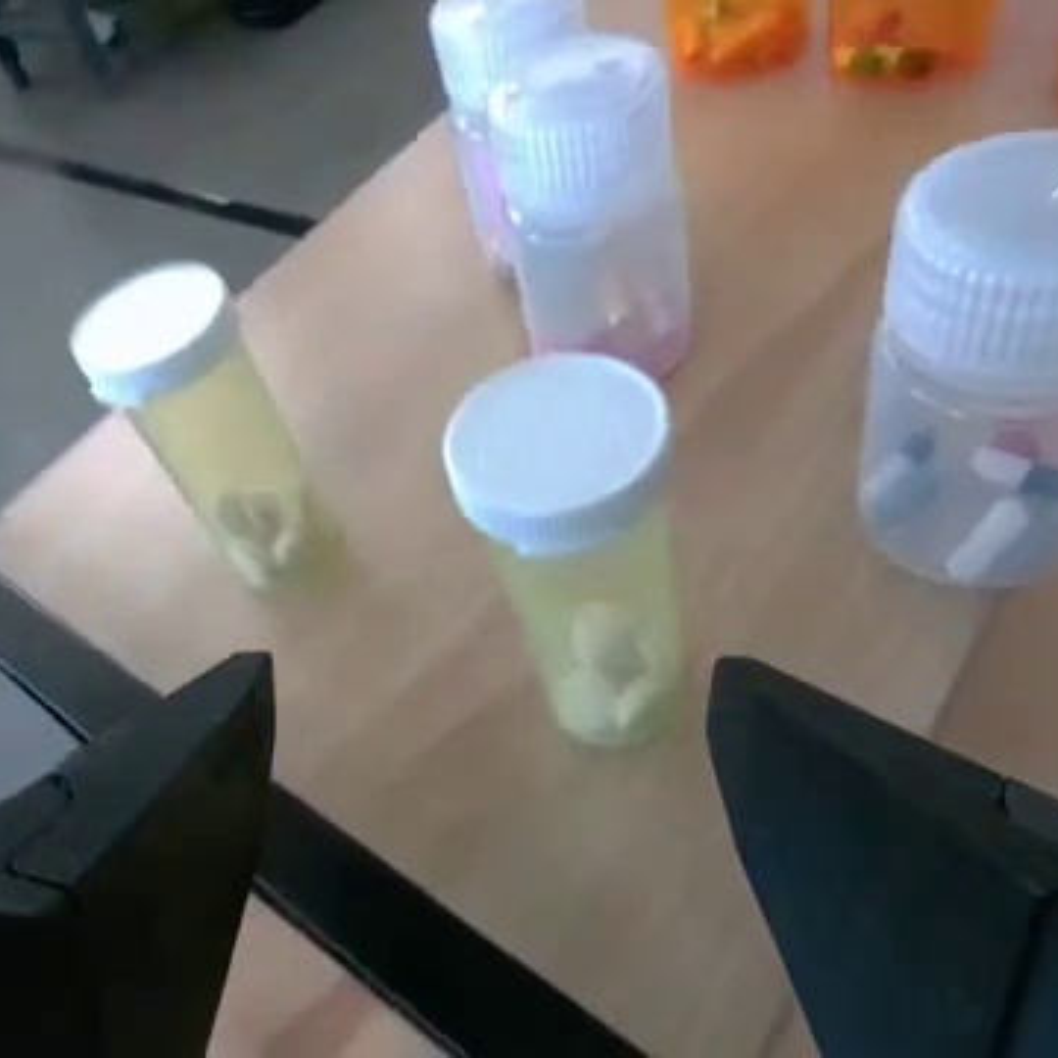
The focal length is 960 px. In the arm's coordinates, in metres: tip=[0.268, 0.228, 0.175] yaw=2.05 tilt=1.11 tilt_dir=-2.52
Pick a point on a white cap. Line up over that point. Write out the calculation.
White cap: at (556, 436)
Going straight down, the gripper lands at: (576, 863)
Offset right in the picture: about 0.011 m (measured in the arm's xy plane; from this camera angle, the point appears left of the landing spot)
Offset up in the picture: about 0.025 m
Picture right, in the arm's axes = (cos(yaw), sin(yaw)) = (cos(2.05), sin(2.05)) = (-0.461, 0.887)
Picture up, in the arm's axes = (-sin(yaw), cos(yaw)) = (-0.887, -0.461)
Move = offset right * picture right + offset up * picture up = 0.011 * (-0.461, 0.887) + 0.025 * (-0.887, -0.461) = (-0.027, -0.002) m
New position = tip + move = (0.268, 0.228) + (-0.027, -0.002) = (0.241, 0.226) m
Length of the move = sqrt((-0.027)^2 + (-0.002)^2) = 0.027 m
Lined up to begin with (within 0.02 m)? 0.027 >= 0.02, so no
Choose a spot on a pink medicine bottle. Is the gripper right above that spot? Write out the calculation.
Pink medicine bottle: at (583, 107)
Going straight down, the gripper lands at: (576, 863)
Offset right in the picture: about 0.023 m
Offset up in the picture: about 0.103 m
Picture right, in the arm's axes = (cos(yaw), sin(yaw)) = (cos(2.05), sin(2.05)) = (-0.461, 0.887)
Picture up, in the arm's axes = (-sin(yaw), cos(yaw)) = (-0.887, -0.461)
Move = offset right * picture right + offset up * picture up = 0.023 * (-0.461, 0.887) + 0.103 * (-0.887, -0.461) = (-0.102, -0.027) m
New position = tip + move = (0.268, 0.228) + (-0.102, -0.027) = (0.166, 0.201) m
Length of the move = sqrt((-0.102)^2 + (-0.027)^2) = 0.106 m
Lined up (within 0.02 m)? 0.106 >= 0.02, so no
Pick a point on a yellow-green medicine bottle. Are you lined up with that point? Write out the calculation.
Yellow-green medicine bottle: at (160, 348)
Going straight down, the gripper lands at: (576, 863)
Offset right in the picture: about -0.048 m
Offset up in the picture: about 0.062 m
Picture right, in the arm's axes = (cos(yaw), sin(yaw)) = (cos(2.05), sin(2.05)) = (-0.461, 0.887)
Picture up, in the arm's axes = (-sin(yaw), cos(yaw)) = (-0.887, -0.461)
Move = offset right * picture right + offset up * picture up = -0.048 * (-0.461, 0.887) + 0.062 * (-0.887, -0.461) = (-0.033, -0.071) m
New position = tip + move = (0.268, 0.228) + (-0.033, -0.071) = (0.235, 0.157) m
Length of the move = sqrt((-0.033)^2 + (-0.071)^2) = 0.078 m
Lined up (within 0.02 m)? 0.078 >= 0.02, so no
